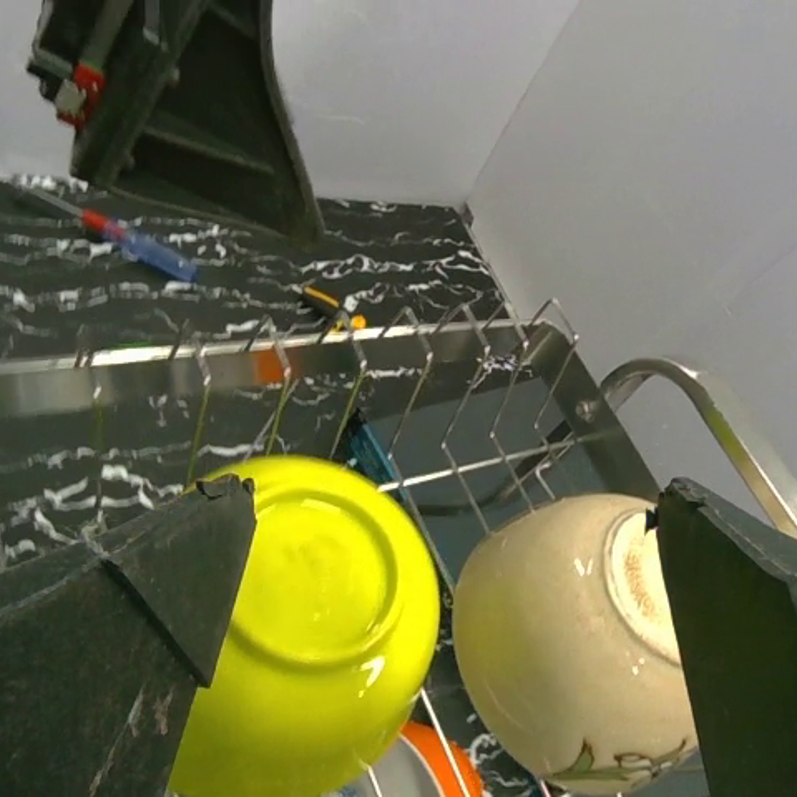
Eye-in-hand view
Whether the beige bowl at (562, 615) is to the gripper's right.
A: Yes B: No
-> A
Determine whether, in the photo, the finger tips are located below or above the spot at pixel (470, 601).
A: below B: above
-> B
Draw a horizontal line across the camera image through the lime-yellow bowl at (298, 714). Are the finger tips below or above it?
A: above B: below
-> A
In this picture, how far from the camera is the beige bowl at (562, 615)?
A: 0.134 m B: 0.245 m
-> B
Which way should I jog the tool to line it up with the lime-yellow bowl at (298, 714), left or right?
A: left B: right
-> A
